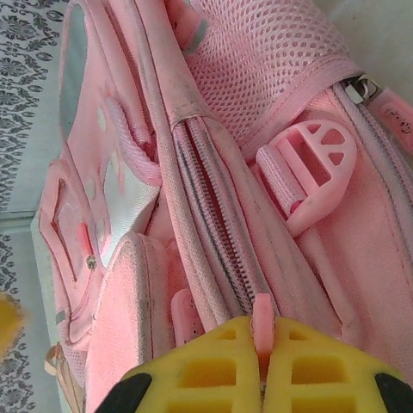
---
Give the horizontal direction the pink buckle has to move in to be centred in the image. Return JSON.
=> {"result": "left"}
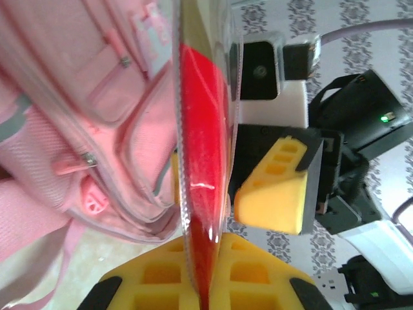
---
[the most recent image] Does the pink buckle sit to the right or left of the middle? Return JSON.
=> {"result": "left"}
